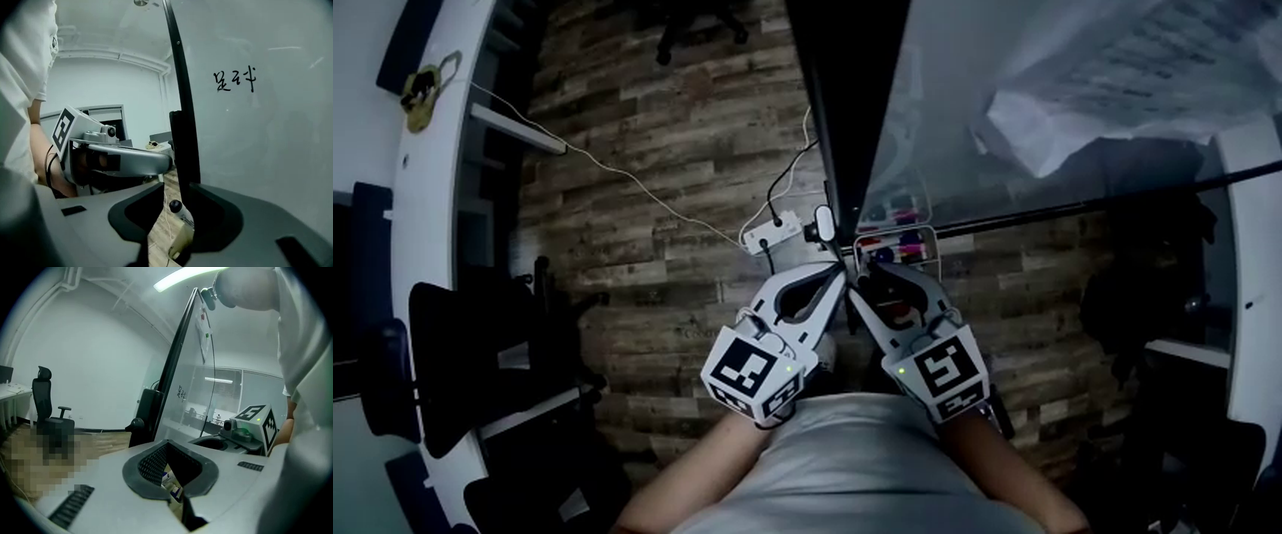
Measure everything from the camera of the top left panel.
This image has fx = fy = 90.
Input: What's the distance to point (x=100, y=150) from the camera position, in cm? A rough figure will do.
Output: 10
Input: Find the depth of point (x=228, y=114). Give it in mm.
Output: 91
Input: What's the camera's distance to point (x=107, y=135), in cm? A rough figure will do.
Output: 15
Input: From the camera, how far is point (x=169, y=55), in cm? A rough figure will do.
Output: 206
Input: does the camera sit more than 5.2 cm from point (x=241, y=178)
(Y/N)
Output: Y.
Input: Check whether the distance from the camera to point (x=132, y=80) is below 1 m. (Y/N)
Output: N.
